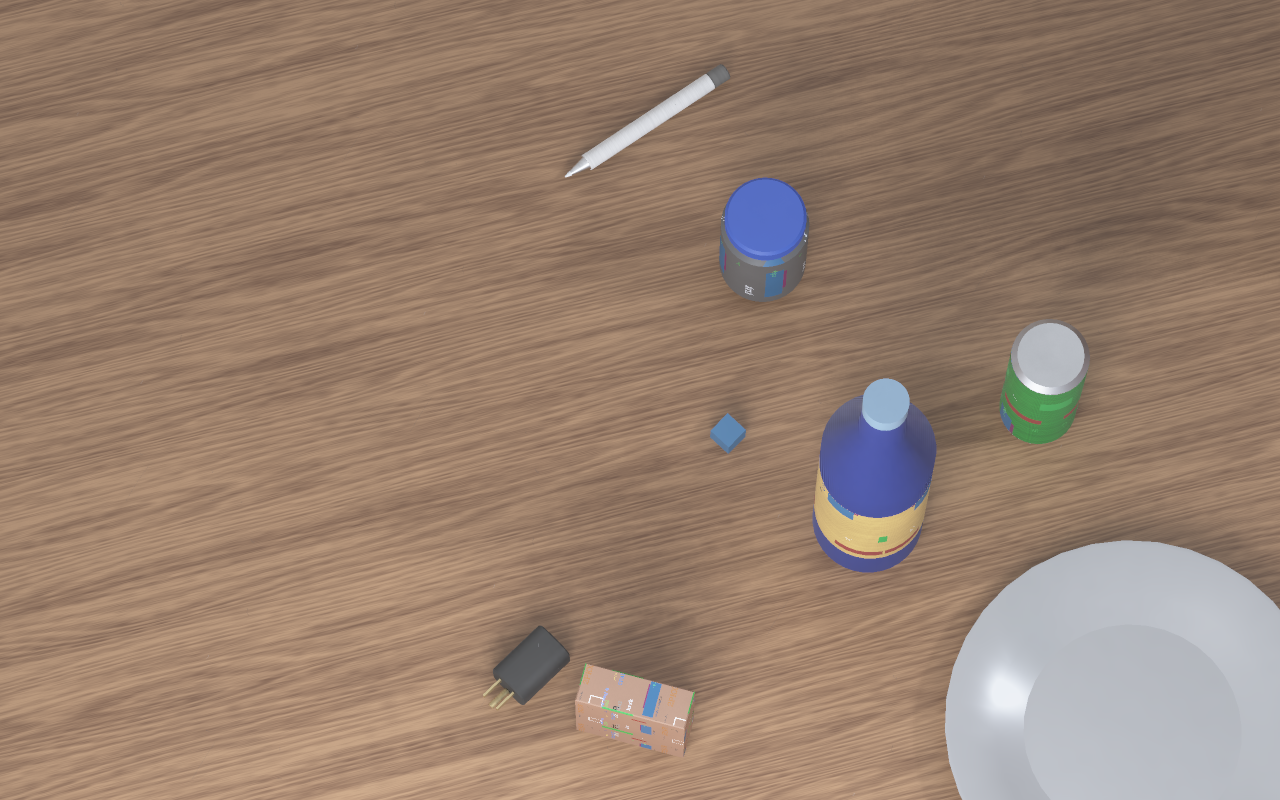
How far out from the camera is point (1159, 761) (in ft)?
12.623

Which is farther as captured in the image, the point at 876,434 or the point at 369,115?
the point at 369,115

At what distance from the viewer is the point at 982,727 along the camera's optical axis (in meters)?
3.844

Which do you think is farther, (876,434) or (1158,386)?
(1158,386)

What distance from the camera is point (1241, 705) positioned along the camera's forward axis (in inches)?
151.86

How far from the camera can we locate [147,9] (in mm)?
3998

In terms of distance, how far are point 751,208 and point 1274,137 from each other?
1.298 ft

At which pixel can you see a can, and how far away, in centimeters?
(1044,381), 378.5 centimeters

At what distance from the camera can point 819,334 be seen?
393.3 cm

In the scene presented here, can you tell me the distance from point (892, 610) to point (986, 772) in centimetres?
13.3

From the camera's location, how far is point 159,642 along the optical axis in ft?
12.708

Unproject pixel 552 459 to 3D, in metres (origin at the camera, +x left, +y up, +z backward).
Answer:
(0.061, -0.041, -3.909)

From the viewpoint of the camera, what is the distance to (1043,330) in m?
3.795

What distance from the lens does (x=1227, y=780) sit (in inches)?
151.34

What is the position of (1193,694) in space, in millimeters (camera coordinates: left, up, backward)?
(-378, -201, -3860)

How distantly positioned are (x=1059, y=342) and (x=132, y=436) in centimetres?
64.7

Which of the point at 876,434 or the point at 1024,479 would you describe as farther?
the point at 1024,479

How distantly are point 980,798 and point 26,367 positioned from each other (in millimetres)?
726

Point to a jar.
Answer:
(763, 240)
